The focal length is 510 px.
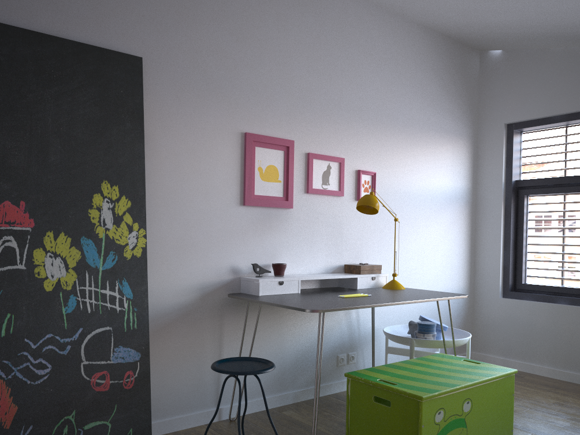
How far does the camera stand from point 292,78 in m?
3.37

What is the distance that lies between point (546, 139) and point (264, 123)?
2.62 metres

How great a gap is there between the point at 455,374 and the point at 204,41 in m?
2.27

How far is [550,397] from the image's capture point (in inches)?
139

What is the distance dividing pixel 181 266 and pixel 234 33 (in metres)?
1.41

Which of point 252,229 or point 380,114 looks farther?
point 380,114

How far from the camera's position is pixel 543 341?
4138mm

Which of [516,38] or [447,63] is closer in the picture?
[516,38]

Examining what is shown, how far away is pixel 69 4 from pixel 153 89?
1.77ft

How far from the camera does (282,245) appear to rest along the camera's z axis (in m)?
3.30

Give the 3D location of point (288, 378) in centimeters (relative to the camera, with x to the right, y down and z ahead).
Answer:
(-1, 105, 330)

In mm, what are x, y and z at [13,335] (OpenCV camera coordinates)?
(-1184, 507, 2172)

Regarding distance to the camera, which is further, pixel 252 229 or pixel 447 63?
pixel 447 63

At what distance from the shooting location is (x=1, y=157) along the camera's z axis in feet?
7.34

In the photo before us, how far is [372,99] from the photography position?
384 cm

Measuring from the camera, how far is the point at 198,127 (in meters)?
2.94

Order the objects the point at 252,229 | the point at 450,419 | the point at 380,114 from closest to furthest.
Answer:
the point at 450,419 → the point at 252,229 → the point at 380,114

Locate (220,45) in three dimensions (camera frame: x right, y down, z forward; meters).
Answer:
(-0.40, -1.00, 3.04)

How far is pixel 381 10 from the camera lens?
12.9 feet

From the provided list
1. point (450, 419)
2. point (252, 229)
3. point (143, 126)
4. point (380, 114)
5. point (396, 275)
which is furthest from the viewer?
point (380, 114)

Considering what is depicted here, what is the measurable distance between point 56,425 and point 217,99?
190 cm

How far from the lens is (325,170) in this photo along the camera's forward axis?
353 centimetres

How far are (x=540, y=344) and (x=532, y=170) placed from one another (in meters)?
1.48
